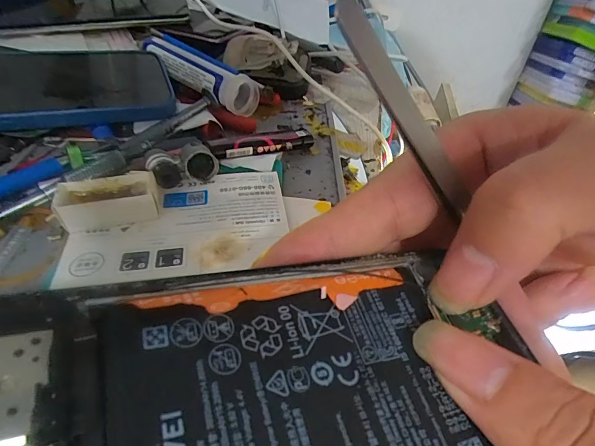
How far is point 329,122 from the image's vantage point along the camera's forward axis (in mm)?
324

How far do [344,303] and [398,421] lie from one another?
2.9 centimetres

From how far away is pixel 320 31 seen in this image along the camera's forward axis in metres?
0.461

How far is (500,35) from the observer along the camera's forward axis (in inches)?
35.07

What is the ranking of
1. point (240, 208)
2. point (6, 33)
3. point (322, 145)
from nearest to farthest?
point (240, 208) < point (322, 145) < point (6, 33)

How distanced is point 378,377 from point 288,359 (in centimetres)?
2.2

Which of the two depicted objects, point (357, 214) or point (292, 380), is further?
point (357, 214)

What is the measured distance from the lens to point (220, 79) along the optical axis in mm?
304

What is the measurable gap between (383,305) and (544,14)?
1048 millimetres

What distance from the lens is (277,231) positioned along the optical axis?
8.12 inches

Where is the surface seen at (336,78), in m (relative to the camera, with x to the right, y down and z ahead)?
(0.042, -0.153, 0.407)

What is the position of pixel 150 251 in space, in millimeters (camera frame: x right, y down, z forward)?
(-74, 15, 192)

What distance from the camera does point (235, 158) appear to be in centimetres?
25.8

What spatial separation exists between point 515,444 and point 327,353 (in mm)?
43

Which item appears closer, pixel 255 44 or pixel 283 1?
pixel 255 44

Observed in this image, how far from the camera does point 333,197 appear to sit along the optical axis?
0.817 feet

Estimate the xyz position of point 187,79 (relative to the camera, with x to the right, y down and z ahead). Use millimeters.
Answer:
(-90, -117, 318)

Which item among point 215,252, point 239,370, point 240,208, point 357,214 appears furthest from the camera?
point 240,208

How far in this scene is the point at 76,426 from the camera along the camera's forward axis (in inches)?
2.53

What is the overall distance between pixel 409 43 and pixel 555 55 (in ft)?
1.026

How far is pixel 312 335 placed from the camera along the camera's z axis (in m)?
0.087

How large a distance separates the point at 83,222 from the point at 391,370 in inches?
6.97
